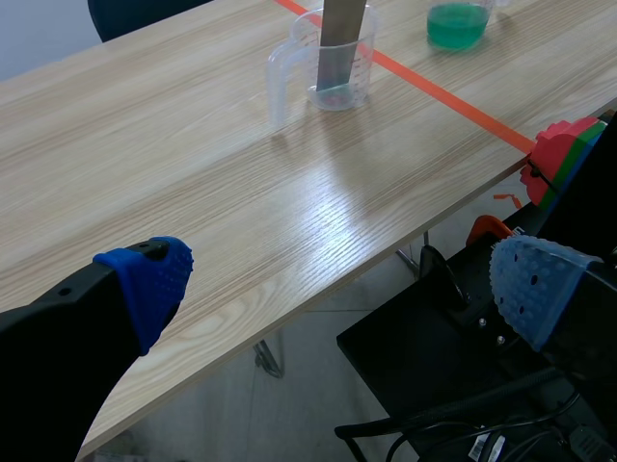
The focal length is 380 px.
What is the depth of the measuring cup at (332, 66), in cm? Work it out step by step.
Physical size ≈ 11.0 cm
Opposite edges: (267, 70), (370, 64)
Apparent size = √((370 − 267)² + (70 − 64)²) = 103 px
Depth = focal length × physical size / apparent size = 380 × 11.0 / 103 = 40.6 cm
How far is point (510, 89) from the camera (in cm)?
43.6
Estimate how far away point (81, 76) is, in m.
0.56
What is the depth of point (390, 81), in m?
0.47
